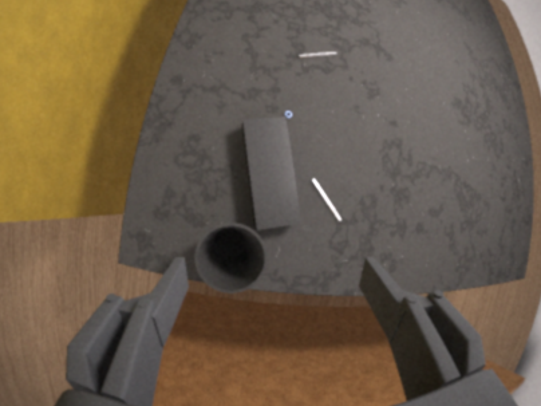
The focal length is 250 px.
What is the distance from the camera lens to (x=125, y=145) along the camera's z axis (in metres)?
0.873

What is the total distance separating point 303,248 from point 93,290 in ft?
4.071

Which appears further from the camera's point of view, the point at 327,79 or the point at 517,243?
the point at 517,243

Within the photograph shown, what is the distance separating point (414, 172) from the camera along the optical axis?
409 mm

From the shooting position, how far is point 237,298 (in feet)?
3.817

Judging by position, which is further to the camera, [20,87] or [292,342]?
[292,342]

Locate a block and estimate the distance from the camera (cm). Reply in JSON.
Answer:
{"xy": [271, 173], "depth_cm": 32.9}

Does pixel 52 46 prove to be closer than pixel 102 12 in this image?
Yes

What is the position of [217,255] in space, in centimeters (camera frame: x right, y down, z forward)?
(-7.3, 7.3, 33.5)

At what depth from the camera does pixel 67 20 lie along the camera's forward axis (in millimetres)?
316

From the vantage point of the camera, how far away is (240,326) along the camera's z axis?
87.7 cm

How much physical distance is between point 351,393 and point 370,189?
0.557 m

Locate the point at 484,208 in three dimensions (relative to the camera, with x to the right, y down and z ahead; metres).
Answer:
(0.528, 0.025, 0.456)

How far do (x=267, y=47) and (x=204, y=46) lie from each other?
10.6 cm

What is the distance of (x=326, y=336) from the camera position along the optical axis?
877 mm

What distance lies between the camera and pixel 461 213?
1.432 feet

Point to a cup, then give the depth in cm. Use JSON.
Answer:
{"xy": [230, 257], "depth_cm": 34.4}

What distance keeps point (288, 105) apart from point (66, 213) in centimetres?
65.9

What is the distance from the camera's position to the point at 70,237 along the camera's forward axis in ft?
3.285
